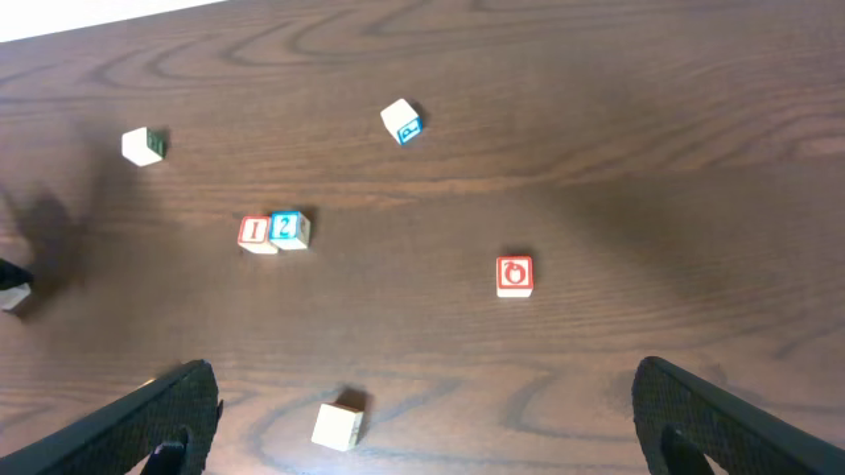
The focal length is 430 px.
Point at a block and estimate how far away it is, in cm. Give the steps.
Position in the image: (400, 118)
Edges: (391, 106), (412, 136)
Apparent size = √((412 - 391)² + (136 - 106)²) = 37 px
True size ≈ 3.9 cm
Distance = focal length · true size / apparent size = 430 · 3.9 / 37 = 45.3 cm
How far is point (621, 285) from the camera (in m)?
0.386
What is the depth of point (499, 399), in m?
0.371
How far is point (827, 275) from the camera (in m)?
0.362
